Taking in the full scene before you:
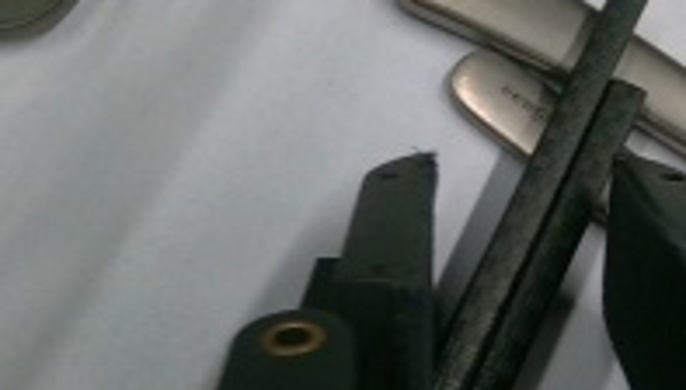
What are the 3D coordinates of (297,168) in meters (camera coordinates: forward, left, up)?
(0.120, 0.007, 0.004)

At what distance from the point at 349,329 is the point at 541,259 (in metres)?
0.035

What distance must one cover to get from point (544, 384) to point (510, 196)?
0.027m

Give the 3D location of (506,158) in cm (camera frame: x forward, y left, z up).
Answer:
(11.9, -2.7, 0.6)

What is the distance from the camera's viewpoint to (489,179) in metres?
0.118

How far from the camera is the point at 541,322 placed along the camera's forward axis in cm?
9.6

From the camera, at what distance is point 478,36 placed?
125mm

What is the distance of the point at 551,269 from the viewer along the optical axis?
0.094m

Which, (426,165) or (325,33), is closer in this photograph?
(426,165)

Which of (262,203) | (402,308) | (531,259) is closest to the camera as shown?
(402,308)

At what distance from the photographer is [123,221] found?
11.8 centimetres

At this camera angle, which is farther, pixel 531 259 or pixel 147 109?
pixel 147 109

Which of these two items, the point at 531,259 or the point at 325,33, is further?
the point at 325,33

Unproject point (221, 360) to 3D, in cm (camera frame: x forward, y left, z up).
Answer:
(10.8, 1.6, -2.3)

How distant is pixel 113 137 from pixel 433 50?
0.054m

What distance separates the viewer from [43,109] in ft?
0.413

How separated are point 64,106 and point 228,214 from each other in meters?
0.033

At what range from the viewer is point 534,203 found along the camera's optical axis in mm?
96

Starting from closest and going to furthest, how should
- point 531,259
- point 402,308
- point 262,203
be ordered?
1. point 402,308
2. point 531,259
3. point 262,203

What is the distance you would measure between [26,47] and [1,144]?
1.8 cm

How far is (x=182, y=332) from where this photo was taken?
110 millimetres

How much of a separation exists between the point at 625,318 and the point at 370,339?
0.108 feet

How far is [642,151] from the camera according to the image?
119mm
